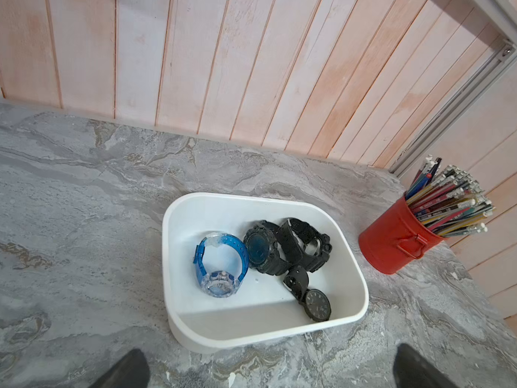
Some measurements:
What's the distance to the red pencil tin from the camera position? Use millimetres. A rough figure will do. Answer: 407 mm
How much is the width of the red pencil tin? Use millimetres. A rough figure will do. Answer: 107 mm
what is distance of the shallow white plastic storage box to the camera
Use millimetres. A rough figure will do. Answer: 271 mm
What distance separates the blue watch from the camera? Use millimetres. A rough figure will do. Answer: 271 mm
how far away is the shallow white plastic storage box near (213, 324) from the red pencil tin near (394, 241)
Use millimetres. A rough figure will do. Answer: 304 mm
